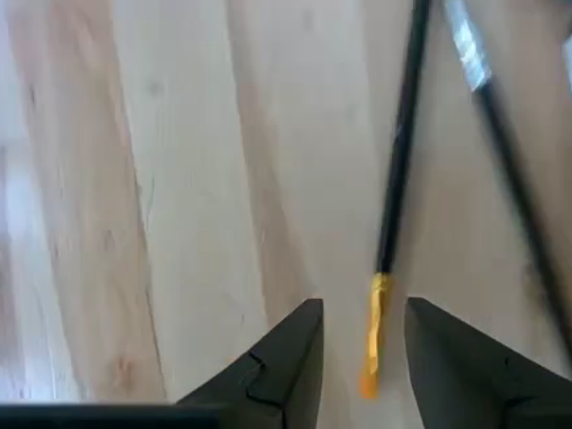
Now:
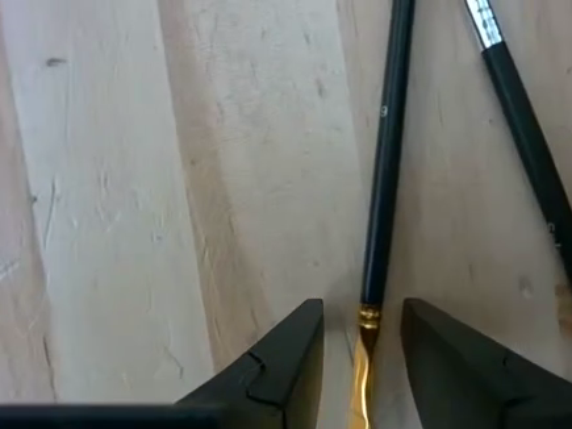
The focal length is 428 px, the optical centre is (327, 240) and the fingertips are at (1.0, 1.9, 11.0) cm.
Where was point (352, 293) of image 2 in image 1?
[369, 264]
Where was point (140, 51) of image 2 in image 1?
[217, 82]
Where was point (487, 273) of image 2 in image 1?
[471, 255]
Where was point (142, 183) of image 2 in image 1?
[217, 179]
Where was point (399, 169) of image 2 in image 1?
[406, 177]
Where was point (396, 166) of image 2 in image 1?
[404, 176]
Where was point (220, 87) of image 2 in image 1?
[275, 110]
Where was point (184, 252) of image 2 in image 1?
[246, 232]
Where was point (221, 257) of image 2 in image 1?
[273, 236]
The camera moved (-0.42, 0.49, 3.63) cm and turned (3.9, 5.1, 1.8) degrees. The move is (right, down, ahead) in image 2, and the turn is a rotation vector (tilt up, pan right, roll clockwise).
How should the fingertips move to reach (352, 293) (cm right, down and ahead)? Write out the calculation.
Same point in image 1: (369, 264)
Lens distortion: small
With the camera's turn undone = (369, 264) rotated by (-3.9, -5.1, -1.8) degrees = (332, 292)
Disparity in x = 332 - 352 = -20 px
Pixels from centre = 332 - 327 = 5 px
Depth = (focal length * move right - pixels from centre * move ahead) / disparity = (428 * (-0.42) - 5 * 3.63) / (-20) = (-179.76 - 18.15) / (-20) = -197.91 / (-20) = 9.9 cm
Right of the camera = (x - centre x) * depth / focal length = (352 - 327) * 9.9 / 428 = 0.6 cm
Down from the camera = (y - centre y) * depth / focal length = (293 - 240) * 9.9 / 428 = 1.2 cm
From the fingertips = (right, down, depth) - fingertips = (0.6, 1.2, 9.9) - (1.0, 1.9, 11.0) = (-0.4, -0.7, -1.1) cm
Between the fingers? yes
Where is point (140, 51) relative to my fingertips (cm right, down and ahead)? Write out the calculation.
Same point in image 1: (217, 82)
Lens distortion: small
With the camera's turn undone = (217, 82) rotated by (-3.9, -5.1, -1.8) degrees = (174, 115)
Disparity in y = 115 - 51 = 64 px
Pixels from centre = 115 - 240 = -125 px
Depth = (focal length * move down - pixels from centre * move ahead) / disparity = (428 * 0.49 - (-125) * 3.63) / 64 = (209.72 - (-453.75)) / 64 = 663.47 / 64 = 10.4 cm
Right of the camera = (x - centre x) * depth / focal length = (140 - 327) * 10.4 / 428 = -4.5 cm
Down from the camera = (y - centre y) * depth / focal length = (51 - 240) * 10.4 / 428 = -4.6 cm
From the fingertips = (right, down, depth) - fingertips = (-4.5, -4.6, 10.4) - (1.0, 1.9, 11.0) = (-5.5, -6.5, -0.6) cm
Between the fingers? no
